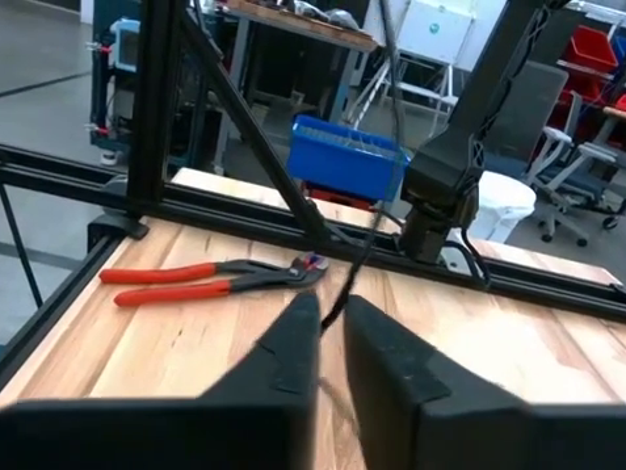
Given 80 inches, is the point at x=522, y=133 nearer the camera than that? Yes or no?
No.
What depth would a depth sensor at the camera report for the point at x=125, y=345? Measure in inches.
12.9 inches.
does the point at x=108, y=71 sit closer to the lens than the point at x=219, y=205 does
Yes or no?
No.
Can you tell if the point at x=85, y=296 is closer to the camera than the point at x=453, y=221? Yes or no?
Yes.
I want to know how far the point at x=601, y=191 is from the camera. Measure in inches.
128.7 inches.
